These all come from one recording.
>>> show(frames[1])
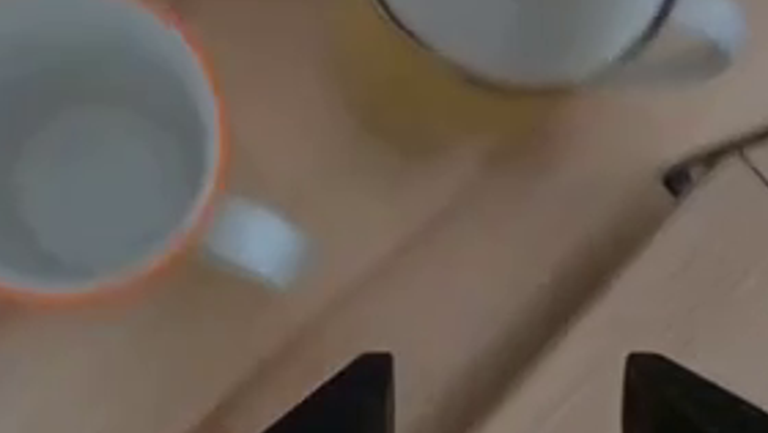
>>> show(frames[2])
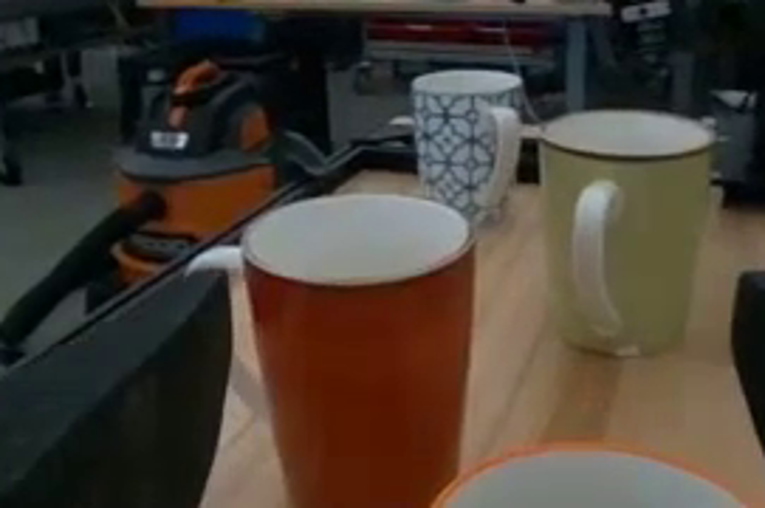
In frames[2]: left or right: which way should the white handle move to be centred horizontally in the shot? left
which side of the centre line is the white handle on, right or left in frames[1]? left
